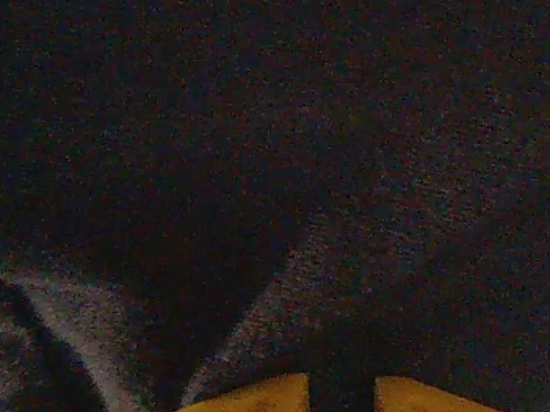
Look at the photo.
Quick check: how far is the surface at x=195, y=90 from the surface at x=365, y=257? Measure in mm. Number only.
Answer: 32
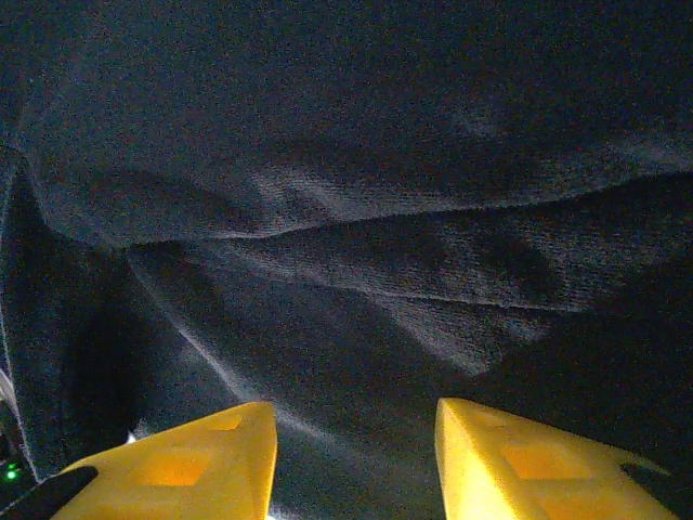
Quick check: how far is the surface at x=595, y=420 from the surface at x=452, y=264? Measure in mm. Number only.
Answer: 36
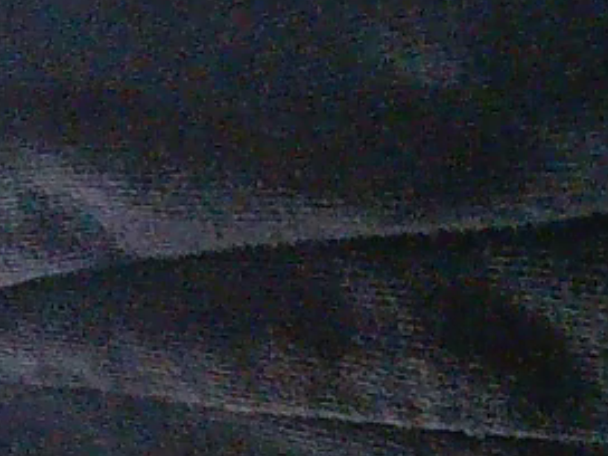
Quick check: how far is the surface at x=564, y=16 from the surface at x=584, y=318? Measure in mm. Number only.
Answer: 25
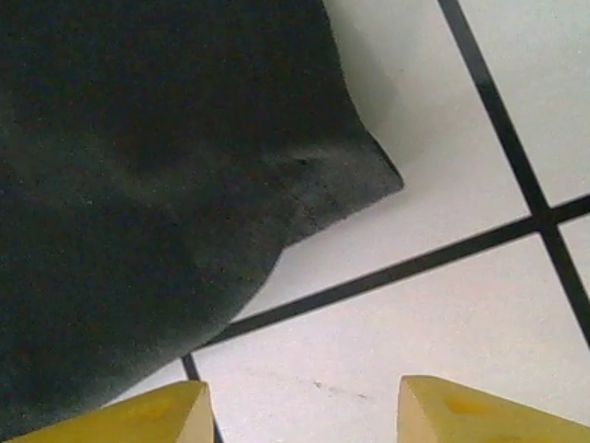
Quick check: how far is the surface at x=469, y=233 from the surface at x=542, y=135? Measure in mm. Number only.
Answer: 26
